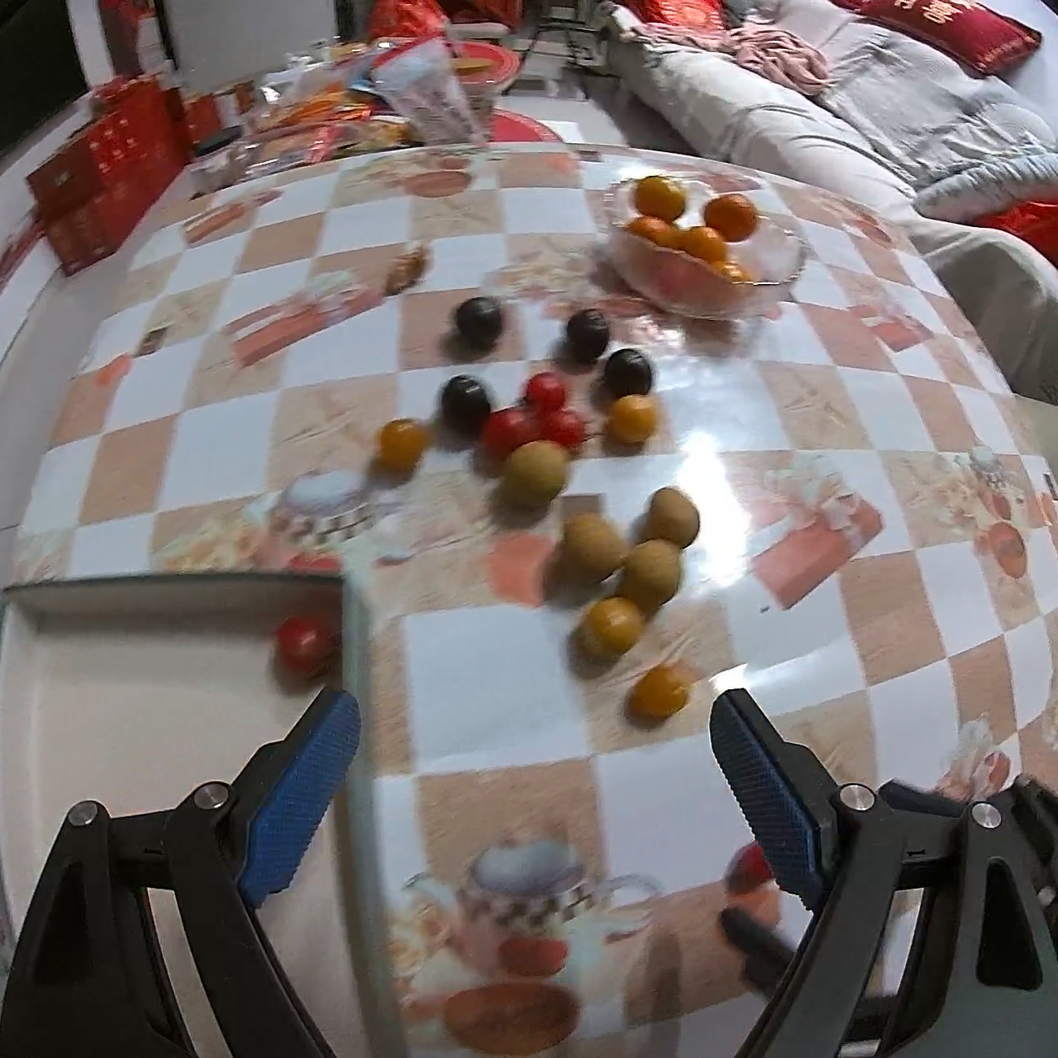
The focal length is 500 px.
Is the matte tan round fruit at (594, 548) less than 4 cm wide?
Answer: Yep
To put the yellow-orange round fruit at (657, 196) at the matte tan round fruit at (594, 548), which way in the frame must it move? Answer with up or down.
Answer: Down
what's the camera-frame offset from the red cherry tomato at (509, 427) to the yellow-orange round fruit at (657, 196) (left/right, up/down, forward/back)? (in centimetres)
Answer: Right by 8.8 cm, up by 17.0 cm and forward by 4.0 cm
